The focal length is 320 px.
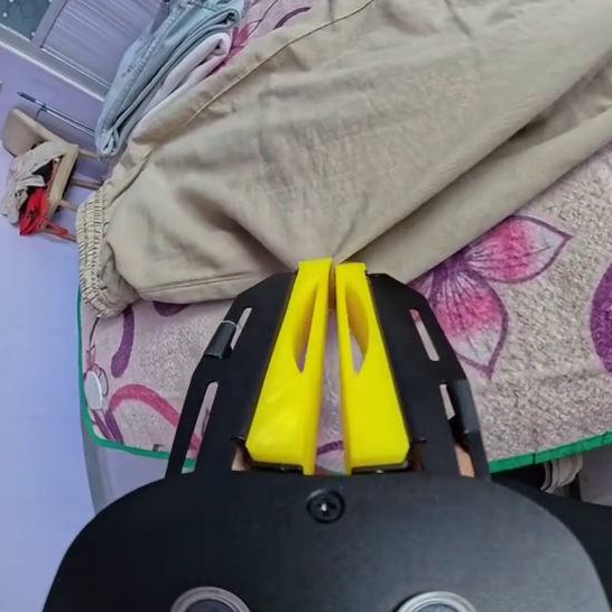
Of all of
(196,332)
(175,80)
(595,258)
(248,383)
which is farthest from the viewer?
(175,80)

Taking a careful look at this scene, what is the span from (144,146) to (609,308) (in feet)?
1.85

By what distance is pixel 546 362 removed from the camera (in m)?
0.17

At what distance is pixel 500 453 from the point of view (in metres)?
0.19

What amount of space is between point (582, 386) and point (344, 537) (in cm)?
21.1

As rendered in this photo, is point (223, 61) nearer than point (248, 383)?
No

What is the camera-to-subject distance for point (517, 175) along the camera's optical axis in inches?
6.83

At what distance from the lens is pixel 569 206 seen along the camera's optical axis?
0.16 metres

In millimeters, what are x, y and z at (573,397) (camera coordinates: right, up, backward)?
(179, -69, -163)

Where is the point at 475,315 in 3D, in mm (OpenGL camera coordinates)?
(114, -9, -195)

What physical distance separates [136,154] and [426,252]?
43.9 cm

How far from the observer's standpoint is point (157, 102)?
1.670 ft

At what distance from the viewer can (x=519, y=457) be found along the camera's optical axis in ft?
0.62

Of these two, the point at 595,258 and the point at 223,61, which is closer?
the point at 595,258

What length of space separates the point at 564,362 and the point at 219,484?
21.4 centimetres

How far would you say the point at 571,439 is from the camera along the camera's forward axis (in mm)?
170

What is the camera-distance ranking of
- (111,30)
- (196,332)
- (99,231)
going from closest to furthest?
(196,332)
(99,231)
(111,30)

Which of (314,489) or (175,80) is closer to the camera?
(314,489)

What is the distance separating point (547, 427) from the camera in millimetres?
174

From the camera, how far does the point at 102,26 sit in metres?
1.08

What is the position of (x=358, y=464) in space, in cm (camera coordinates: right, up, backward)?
(1.1, -3.6, -6.5)

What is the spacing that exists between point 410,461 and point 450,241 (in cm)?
17.2

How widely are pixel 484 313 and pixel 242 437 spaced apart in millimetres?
183
